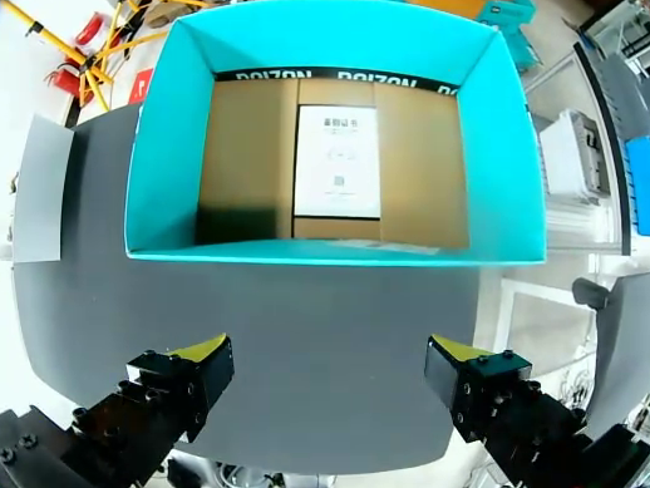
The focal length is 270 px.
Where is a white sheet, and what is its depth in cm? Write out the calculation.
Position in the image: (336, 159)
Opposite edges: (295, 162), (379, 162)
Size in the image = 379 - 295 = 84 px
Real size ≈ 11.5 cm
Distance from the camera = focal length × real size / size in the image = 270 × 11.5 / 84 = 37.0 cm
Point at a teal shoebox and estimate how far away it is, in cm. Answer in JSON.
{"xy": [330, 39], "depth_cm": 25.9}
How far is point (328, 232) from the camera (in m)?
0.348
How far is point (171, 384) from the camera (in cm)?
6.3
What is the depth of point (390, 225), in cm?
34.8
